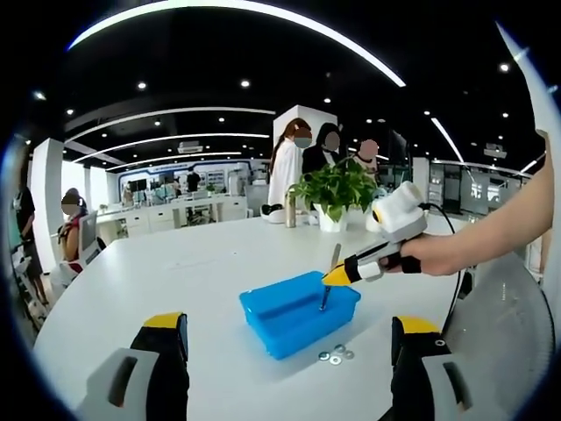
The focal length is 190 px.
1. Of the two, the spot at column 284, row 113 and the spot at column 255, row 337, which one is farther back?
The spot at column 284, row 113, by depth.
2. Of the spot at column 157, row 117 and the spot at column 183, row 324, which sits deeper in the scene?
The spot at column 157, row 117 is deeper.
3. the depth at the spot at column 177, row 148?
Looks like 4.175 metres.
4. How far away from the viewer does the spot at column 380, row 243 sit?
The camera is 0.280 metres from the spot at column 380, row 243.
